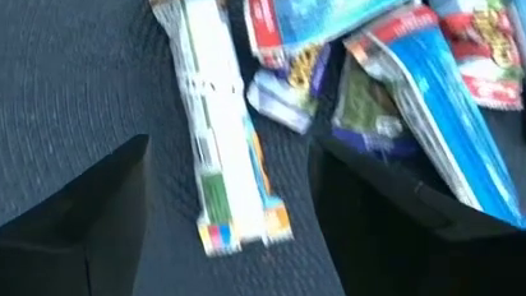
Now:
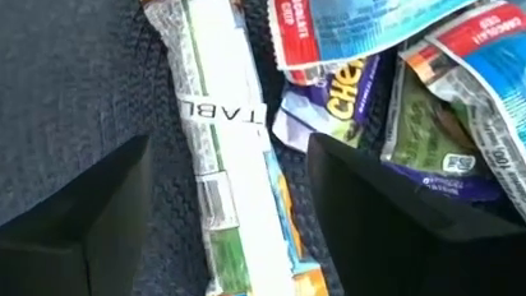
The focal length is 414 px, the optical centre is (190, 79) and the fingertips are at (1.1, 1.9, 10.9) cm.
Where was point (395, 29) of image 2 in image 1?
[336, 23]
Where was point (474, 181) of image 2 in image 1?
[401, 140]
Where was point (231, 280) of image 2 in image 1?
[217, 213]
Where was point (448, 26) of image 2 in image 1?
[378, 21]
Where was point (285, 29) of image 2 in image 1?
[256, 23]
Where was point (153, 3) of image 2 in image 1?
[159, 4]
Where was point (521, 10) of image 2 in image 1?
[435, 10]
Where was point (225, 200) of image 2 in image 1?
[212, 152]
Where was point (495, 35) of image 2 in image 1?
[412, 28]
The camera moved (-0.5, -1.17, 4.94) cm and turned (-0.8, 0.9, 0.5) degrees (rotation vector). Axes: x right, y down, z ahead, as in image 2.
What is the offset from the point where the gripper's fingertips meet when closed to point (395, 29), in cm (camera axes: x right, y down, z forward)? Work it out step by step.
Match in image 1: (336, 23)
Lens distortion: small
Corrected for the turn = (336, 23) rotated by (0.8, -0.9, -0.5) degrees = (328, 16)
Disparity in x = 328 - 395 = -67 px
Pixels from centre = 328 - 190 = 138 px
Depth = (focal length × move right - pixels from centre × move ahead) / disparity = (414 × (-0.5) - 138 × 4.94) / (-67) = (-207 - 681.72) / (-67) = -888.72 / (-67) = 13.3 cm
Right of the camera = (x - centre x) × depth / focal length = (395 - 190) × 13.3 / 414 = 6.6 cm
Down from the camera = (y - centre y) × depth / focal length = (29 - 79) × 13.3 / 414 = -1.6 cm
Offset = (right, down, depth) - fingertips = (6.6, -1.6, 13.3) - (1.1, 1.9, 10.9) = (5.5, -3.5, 2.4) cm
Would closing now pinch that exact spot? no
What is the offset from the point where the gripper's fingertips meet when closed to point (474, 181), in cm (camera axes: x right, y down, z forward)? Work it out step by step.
Match in image 1: (401, 140)
Lens distortion: small
Corrected for the turn = (401, 140) rotated by (0.8, -0.9, -0.5) degrees = (393, 132)
Disparity in x = 393 - 474 = -81 px
Pixels from centre = 393 - 190 = 203 px
Depth = (focal length × move right - pixels from centre × move ahead) / disparity = (414 × (-0.5) - 203 × 4.94) / (-81) = (-207 - 1002.82) / (-81) = -1209.82 / (-81) = 14.9 cm
Right of the camera = (x - centre x) × depth / focal length = (474 - 190) × 14.9 / 414 = 10.2 cm
Down from the camera = (y - centre y) × depth / focal length = (181 - 79) × 14.9 / 414 = 3.7 cm
Offset = (right, down, depth) - fingertips = (10.2, 3.7, 14.9) - (1.1, 1.9, 10.9) = (9.1, 1.8, 4.0) cm
Would closing now pinch that exact spot? no
